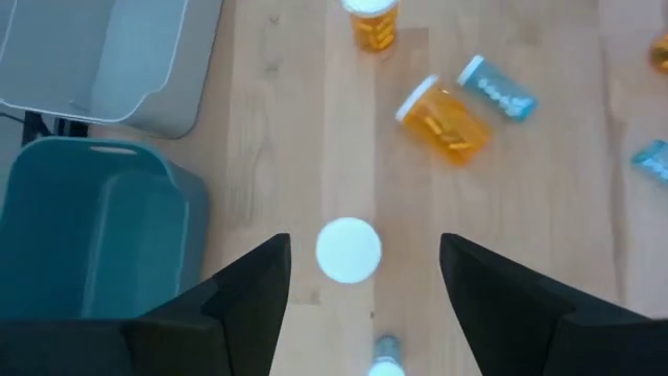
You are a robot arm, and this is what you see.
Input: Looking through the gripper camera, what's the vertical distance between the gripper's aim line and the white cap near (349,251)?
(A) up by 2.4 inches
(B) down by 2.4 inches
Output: B
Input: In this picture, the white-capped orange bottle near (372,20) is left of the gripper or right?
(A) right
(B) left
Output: A
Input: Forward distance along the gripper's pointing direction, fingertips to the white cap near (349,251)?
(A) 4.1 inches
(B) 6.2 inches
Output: A
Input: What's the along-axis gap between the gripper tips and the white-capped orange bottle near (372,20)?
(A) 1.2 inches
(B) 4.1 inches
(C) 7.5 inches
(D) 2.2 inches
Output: C
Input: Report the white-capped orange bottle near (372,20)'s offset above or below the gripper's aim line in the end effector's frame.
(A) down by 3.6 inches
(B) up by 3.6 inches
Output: B
